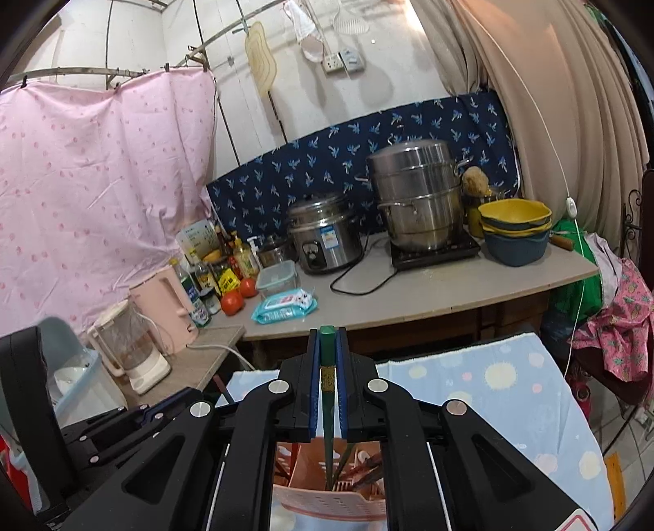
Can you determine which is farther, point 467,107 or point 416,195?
point 467,107

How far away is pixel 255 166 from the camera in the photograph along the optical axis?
1060 millimetres

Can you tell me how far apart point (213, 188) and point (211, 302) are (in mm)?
623

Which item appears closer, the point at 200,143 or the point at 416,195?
the point at 416,195

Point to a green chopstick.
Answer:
[327,392]

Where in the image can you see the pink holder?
(327, 503)

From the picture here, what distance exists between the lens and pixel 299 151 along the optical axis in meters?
0.995

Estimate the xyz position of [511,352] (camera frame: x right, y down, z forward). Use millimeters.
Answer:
(349, 148, 374)

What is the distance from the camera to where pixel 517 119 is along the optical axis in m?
0.618

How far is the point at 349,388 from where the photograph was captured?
0.080m

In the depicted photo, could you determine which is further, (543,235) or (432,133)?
(432,133)

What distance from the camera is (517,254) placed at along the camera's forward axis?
1.785 feet

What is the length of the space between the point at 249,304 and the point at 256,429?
2.846ft

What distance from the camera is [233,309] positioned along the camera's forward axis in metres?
0.832

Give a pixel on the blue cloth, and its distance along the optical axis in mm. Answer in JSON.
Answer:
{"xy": [511, 388], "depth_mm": 308}

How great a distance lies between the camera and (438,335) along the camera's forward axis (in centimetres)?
69.2

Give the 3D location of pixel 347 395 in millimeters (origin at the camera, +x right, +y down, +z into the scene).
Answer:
(6, 40, 77)

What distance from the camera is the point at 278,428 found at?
0.066m

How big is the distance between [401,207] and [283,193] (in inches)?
24.22

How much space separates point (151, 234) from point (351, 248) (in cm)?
80.1
